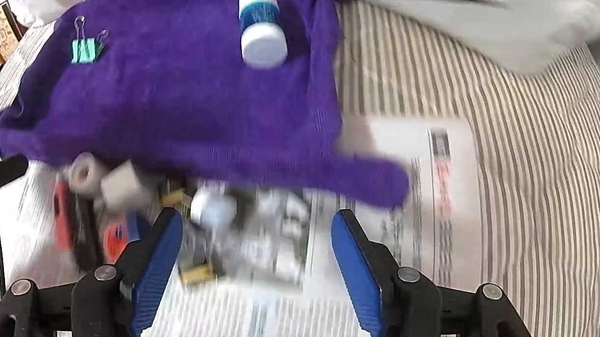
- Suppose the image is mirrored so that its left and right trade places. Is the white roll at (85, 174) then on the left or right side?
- Right
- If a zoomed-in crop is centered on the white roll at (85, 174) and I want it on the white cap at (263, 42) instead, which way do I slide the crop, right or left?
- Right
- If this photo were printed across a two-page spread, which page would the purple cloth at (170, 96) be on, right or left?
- Left
